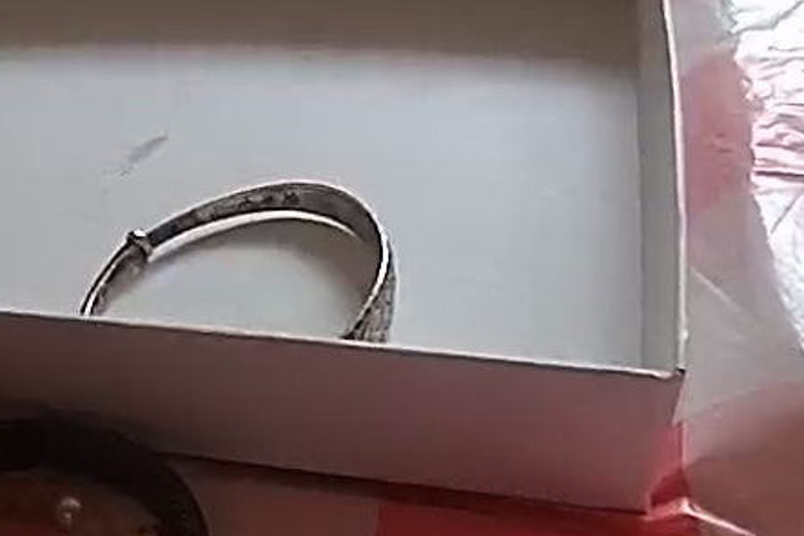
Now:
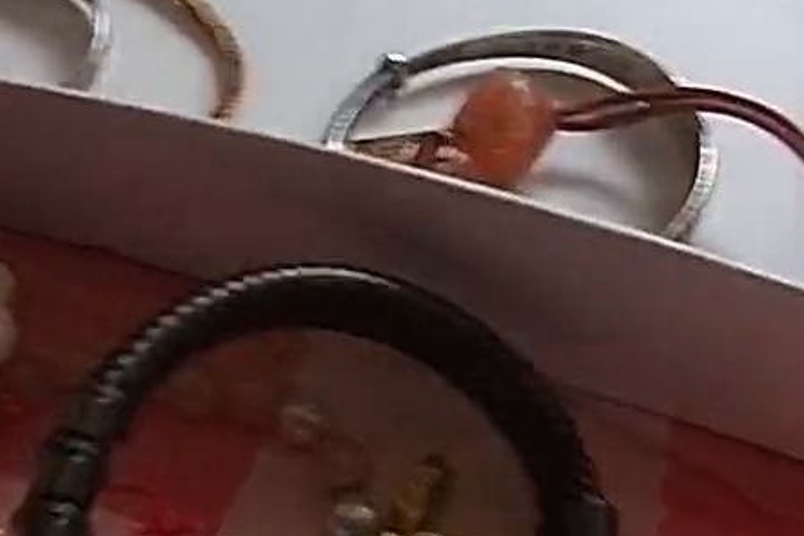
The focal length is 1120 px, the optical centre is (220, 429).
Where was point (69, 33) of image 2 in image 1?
out of view
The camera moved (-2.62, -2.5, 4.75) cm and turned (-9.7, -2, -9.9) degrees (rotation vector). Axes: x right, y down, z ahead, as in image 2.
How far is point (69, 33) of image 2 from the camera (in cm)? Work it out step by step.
Same point in image 1: out of view, so can't triangulate
Estimated depth ≈ 20.6 cm
